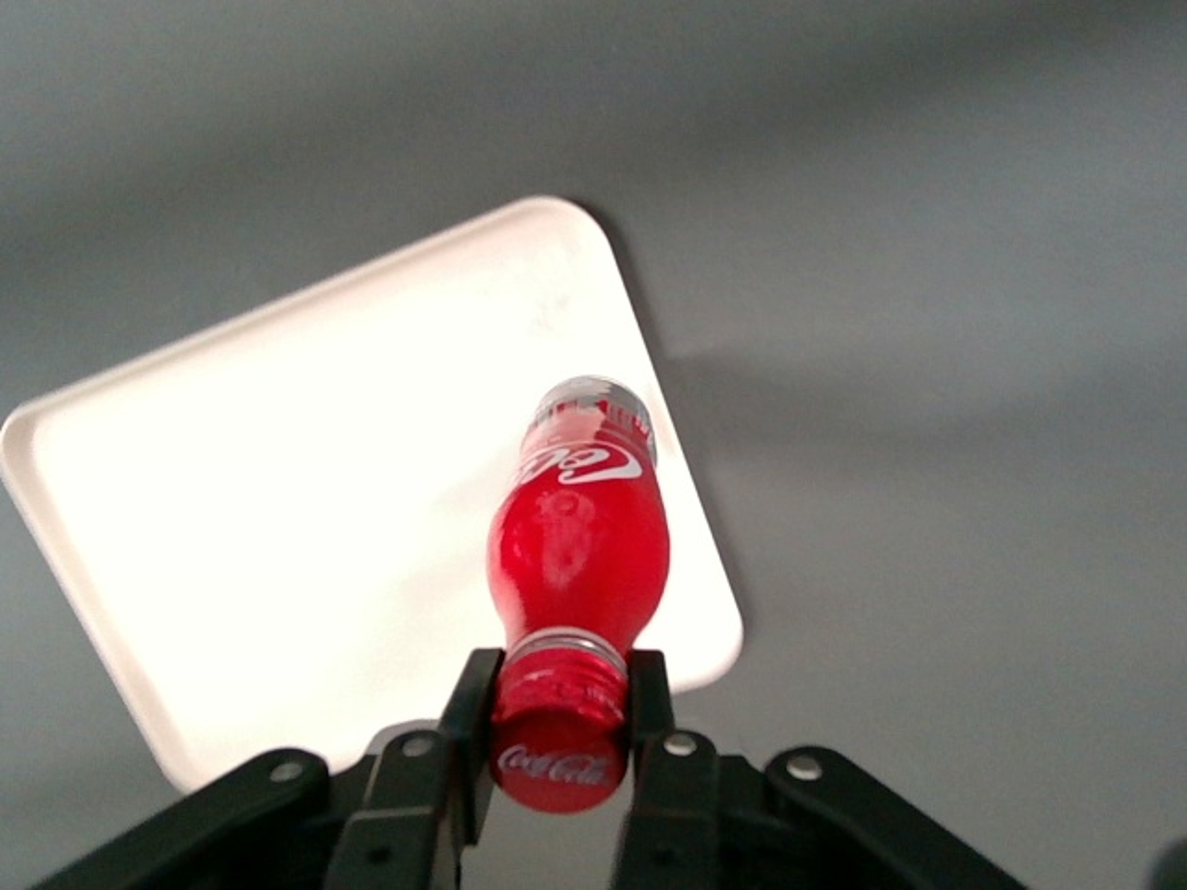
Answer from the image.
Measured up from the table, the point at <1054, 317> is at 0 inches.
